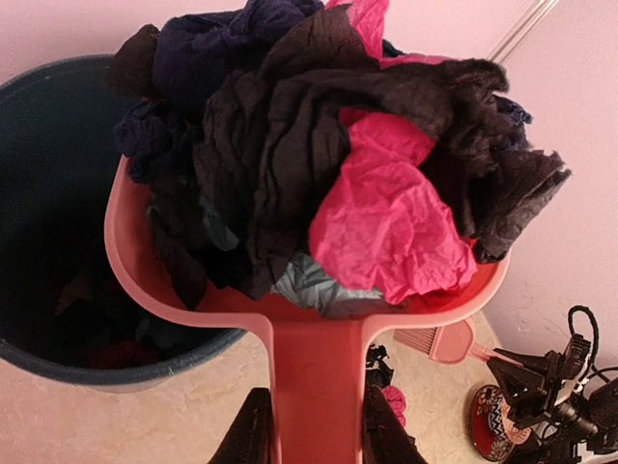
### Depth estimate for the handle at (320, 377), please.
About 0.080 m from the camera.

### From the camera's point of view, which is nearer: pixel (466, 49) or pixel (449, 282)?
Looks like pixel (449, 282).

### Kindly provide the distance between pixel (319, 104) and the handle at (320, 377).
It comes to 0.066 m.

### How far into the scene is pixel (112, 297), counting from the camera?
Roughly 0.362 m from the viewpoint.

### Which one is more distant from the lens: pixel (495, 147) or pixel (149, 77)?
Pixel (149, 77) is farther.

### Report the point-to-point distance between pixel (495, 147) and pixel (164, 53).
Close to 0.104 m.

### Kindly provide the distance between pixel (149, 77) and pixel (466, 49).
approx 0.692 m

### How long would a straight line from pixel (449, 282) to pixel (112, 297) be?
That's roughly 0.399 m.

